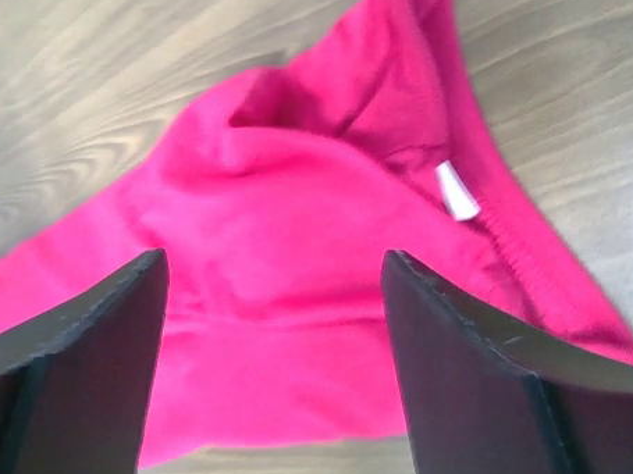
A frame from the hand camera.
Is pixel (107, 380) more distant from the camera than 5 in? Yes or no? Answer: no
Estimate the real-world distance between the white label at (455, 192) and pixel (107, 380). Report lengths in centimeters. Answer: ~20.3 cm
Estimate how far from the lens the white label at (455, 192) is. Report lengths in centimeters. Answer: ~26.4 cm
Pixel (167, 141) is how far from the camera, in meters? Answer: ~0.308 m
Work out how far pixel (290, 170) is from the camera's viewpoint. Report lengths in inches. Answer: ~11.3 in
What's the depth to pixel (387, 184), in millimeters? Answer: ~272 mm
